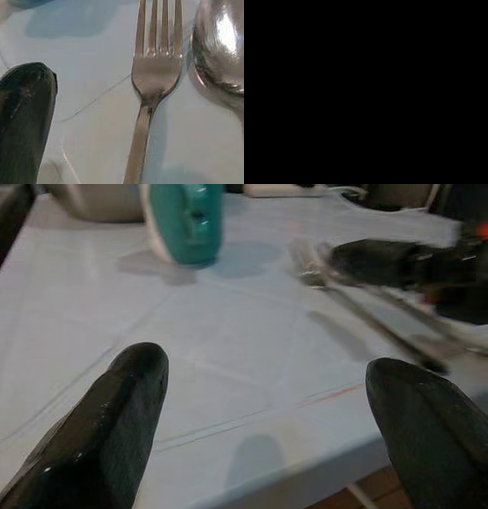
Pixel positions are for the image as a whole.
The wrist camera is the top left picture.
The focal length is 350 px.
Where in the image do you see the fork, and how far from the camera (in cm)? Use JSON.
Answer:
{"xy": [150, 68], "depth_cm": 16.3}

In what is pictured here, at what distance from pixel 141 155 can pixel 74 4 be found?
12.7cm

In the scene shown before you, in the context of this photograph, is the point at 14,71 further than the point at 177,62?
No

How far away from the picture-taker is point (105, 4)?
8.52 inches

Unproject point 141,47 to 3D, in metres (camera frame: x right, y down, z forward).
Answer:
(0.010, -0.023, 0.175)

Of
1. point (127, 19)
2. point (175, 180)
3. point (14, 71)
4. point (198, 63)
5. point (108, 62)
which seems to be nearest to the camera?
point (14, 71)

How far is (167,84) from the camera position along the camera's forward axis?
0.155 metres

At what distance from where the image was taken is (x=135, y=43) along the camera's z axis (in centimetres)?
17.9

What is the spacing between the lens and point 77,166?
0.448 ft

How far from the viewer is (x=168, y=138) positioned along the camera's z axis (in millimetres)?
138

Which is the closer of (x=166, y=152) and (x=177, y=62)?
(x=166, y=152)

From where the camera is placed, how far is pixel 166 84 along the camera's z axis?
0.509 feet

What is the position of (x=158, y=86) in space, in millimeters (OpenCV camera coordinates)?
(16, -2, 155)

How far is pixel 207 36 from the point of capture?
0.476 feet

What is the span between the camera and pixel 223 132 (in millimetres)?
136

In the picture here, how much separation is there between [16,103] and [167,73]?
0.095 meters

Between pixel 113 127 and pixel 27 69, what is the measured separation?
0.063m

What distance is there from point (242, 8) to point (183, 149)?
0.064 m
